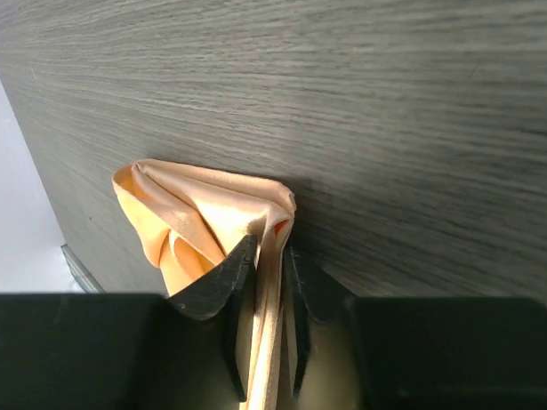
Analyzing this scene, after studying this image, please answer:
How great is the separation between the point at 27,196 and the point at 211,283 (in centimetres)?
73.0

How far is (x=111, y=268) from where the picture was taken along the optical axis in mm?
448

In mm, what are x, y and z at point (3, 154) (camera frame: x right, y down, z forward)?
(-480, -90, 614)

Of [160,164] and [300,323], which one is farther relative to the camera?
[160,164]

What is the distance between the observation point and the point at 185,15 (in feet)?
0.481

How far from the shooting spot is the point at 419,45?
0.277 feet

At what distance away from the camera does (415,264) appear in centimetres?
10.9

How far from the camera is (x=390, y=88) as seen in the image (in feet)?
0.309

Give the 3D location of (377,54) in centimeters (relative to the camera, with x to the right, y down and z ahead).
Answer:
(2.8, -4.1, 9.3)

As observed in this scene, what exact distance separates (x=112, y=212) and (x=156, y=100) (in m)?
0.190

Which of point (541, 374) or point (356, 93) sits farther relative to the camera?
point (356, 93)

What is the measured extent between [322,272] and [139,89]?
164 millimetres

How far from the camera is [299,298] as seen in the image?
8.5 cm

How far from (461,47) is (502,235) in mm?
47

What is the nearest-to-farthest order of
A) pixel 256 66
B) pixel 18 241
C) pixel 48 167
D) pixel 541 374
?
1. pixel 541 374
2. pixel 256 66
3. pixel 48 167
4. pixel 18 241

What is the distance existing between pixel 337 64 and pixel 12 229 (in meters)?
0.772

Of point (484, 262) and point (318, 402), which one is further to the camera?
point (484, 262)

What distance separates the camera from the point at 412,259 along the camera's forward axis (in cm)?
10.9

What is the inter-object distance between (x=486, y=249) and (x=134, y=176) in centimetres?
18.1

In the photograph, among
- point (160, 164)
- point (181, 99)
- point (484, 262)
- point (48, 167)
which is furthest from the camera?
point (48, 167)

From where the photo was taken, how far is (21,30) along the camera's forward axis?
0.344m

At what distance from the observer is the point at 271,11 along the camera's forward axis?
0.371 ft

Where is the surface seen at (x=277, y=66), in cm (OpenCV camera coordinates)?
(0.1, -4.8, 12.0)
